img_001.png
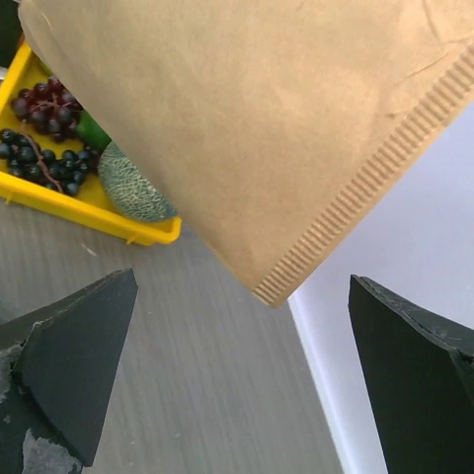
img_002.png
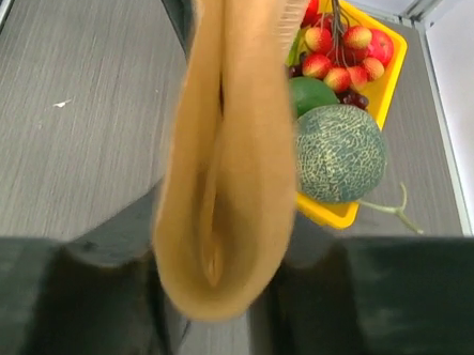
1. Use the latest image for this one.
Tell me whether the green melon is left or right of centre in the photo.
right
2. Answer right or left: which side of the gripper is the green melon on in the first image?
left
